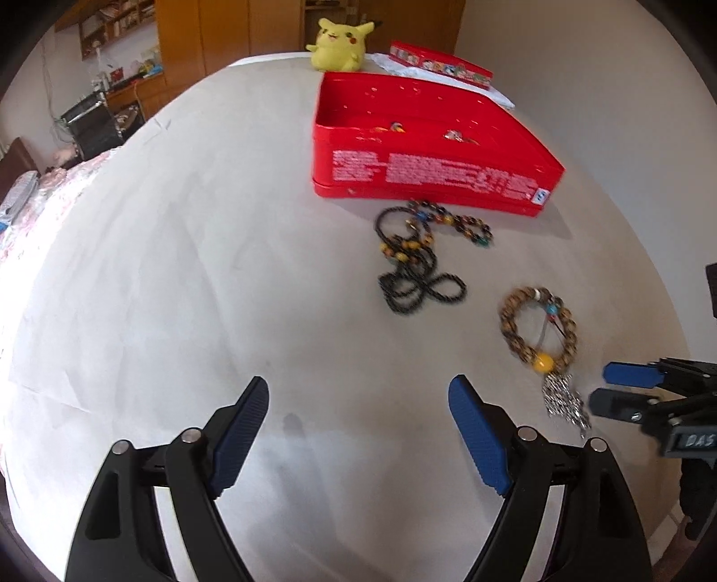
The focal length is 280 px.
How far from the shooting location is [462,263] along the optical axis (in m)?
0.203

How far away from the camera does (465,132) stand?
34.6 centimetres

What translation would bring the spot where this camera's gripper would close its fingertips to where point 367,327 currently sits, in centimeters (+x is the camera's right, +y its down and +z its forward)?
(0.6, -2.1, 3.7)

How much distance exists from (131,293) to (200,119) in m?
0.343

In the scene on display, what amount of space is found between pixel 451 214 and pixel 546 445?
21.3 cm

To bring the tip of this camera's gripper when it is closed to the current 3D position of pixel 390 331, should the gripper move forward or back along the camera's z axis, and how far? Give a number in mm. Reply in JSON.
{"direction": "forward", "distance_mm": 37}

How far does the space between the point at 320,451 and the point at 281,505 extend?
0.124 feet

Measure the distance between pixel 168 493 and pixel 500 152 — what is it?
34.0cm

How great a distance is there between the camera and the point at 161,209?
0.683 feet

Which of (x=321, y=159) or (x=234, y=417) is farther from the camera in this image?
(x=321, y=159)

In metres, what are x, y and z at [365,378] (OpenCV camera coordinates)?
(0.004, 0.042, 0.151)

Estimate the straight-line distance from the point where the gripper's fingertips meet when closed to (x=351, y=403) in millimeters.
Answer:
23

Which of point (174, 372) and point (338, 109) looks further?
point (338, 109)

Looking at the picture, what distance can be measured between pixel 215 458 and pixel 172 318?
132 mm

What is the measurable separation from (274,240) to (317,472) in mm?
160

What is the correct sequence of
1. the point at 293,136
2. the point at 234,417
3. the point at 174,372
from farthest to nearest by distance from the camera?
the point at 293,136 → the point at 174,372 → the point at 234,417

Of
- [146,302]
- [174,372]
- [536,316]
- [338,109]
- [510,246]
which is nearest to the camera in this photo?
[174,372]

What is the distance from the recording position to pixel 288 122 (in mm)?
304

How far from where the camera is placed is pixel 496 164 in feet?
0.643

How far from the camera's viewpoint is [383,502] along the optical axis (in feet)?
0.379

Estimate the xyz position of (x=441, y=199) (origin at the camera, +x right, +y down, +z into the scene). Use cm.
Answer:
(7.7, -9.7, 23.3)

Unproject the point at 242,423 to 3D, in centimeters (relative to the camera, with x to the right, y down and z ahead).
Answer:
(-4.0, 4.1, 8.3)

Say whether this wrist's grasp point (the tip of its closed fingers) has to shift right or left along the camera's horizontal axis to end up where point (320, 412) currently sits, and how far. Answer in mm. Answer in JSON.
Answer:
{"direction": "left", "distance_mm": 20}

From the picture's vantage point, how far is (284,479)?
0.386 feet

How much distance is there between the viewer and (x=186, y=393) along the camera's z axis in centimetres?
13.3

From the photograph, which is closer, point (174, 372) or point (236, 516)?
point (236, 516)

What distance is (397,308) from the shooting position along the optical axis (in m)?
0.175
